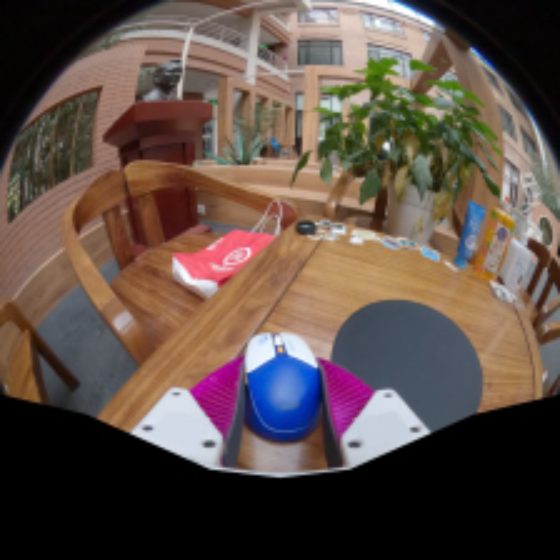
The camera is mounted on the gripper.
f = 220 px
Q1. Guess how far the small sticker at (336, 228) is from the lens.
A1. Around 47.9 cm

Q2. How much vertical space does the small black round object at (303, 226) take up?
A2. Around 2.0 cm

